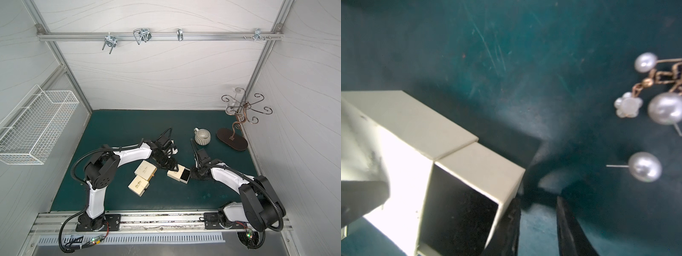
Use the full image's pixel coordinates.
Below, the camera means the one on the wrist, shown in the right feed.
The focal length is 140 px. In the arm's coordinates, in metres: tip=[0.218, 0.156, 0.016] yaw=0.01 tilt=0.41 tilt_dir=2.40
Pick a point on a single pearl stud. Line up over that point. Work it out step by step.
Single pearl stud: pixel (645, 167)
Going straight down, the gripper lands at: (536, 199)
Offset right in the picture: about 0.058 m
Offset up in the picture: about 0.035 m
Picture right, in the arm's axes = (cos(yaw), sin(yaw)) = (cos(0.01), sin(0.01)) = (1.000, 0.010)
Picture up, in the arm's axes = (-sin(yaw), cos(yaw)) = (-0.010, 1.000)
Move = offset right * picture right + offset up * picture up = 0.058 * (1.000, 0.010) + 0.035 * (-0.010, 1.000) = (0.058, 0.036) m
New position = tip + move = (0.218, 0.156) + (0.058, 0.036) = (0.276, 0.192) m
Length of the move = sqrt(0.058^2 + 0.036^2) = 0.068 m
Lined up to begin with (within 0.02 m)? 0.068 >= 0.02, so no
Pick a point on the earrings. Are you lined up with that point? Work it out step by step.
Earrings: pixel (668, 108)
Going straight down, the gripper lands at: (536, 199)
Offset right in the picture: about 0.065 m
Offset up in the picture: about 0.063 m
Picture right, in the arm's axes = (cos(yaw), sin(yaw)) = (cos(0.01), sin(0.01)) = (1.000, 0.010)
Picture up, in the arm's axes = (-sin(yaw), cos(yaw)) = (-0.010, 1.000)
Move = offset right * picture right + offset up * picture up = 0.065 * (1.000, 0.010) + 0.063 * (-0.010, 1.000) = (0.064, 0.064) m
New position = tip + move = (0.218, 0.156) + (0.064, 0.064) = (0.282, 0.220) m
Length of the move = sqrt(0.064^2 + 0.064^2) = 0.091 m
Lined up (within 0.02 m)? 0.091 >= 0.02, so no
